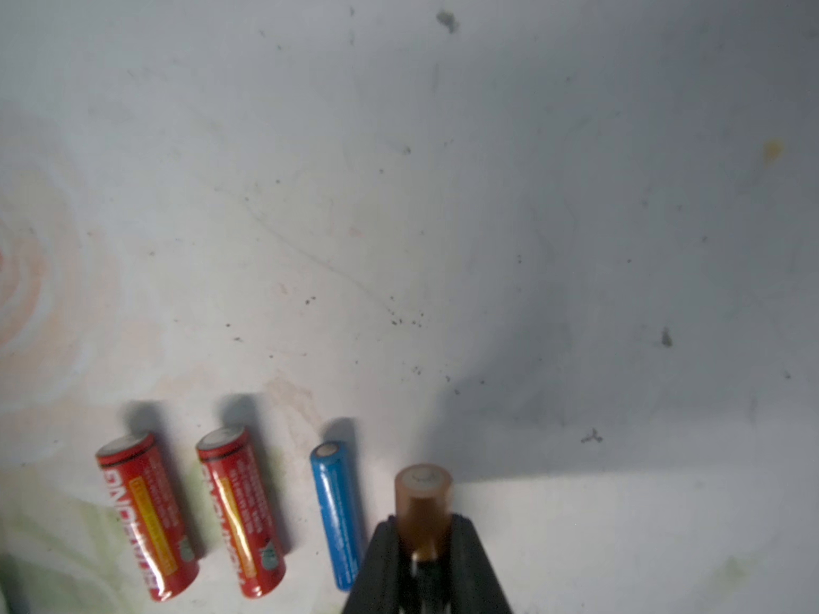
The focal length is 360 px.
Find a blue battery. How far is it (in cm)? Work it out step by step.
Location: (331, 460)
Opposite edges: (322, 519), (359, 511)
Apparent size = sqrt((359 - 322)^2 + (519 - 511)^2) = 38 px
Actual size ≈ 1.1 cm
Distance from the camera = focal length * actual size / apparent size = 360 * 1.1 / 38 = 10.4 cm
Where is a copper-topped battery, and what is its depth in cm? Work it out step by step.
Location: (423, 483)
Opposite edges: (396, 512), (450, 512)
Apparent size = 450 - 396 = 54 px
Actual size ≈ 1.3 cm
Distance from the camera = focal length * actual size / apparent size = 360 * 1.3 / 54 = 8.7 cm
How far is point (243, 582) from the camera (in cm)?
10.8
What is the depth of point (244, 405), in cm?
10.8
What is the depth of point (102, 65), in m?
0.09
